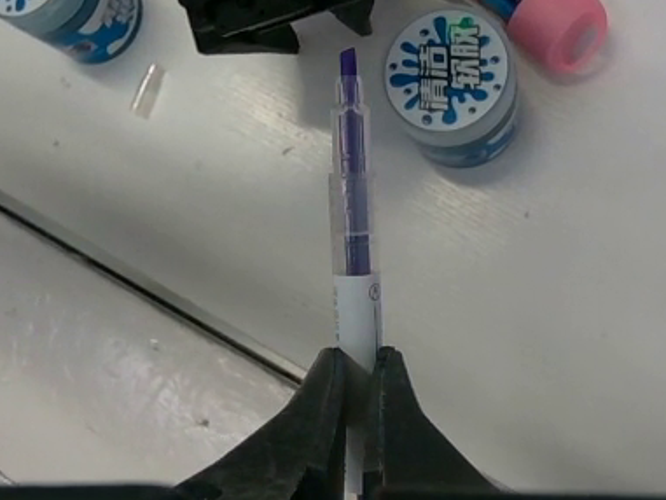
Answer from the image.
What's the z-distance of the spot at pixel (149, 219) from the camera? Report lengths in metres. Somewhere near 0.440 m.
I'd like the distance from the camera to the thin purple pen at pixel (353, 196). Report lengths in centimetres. I'd say 13.7 cm.
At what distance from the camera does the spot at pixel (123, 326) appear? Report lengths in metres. It's about 0.432 m away.
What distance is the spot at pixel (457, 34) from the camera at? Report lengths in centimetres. Its depth is about 32.1 cm.
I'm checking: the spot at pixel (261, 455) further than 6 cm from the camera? yep
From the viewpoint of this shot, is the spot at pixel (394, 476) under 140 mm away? yep
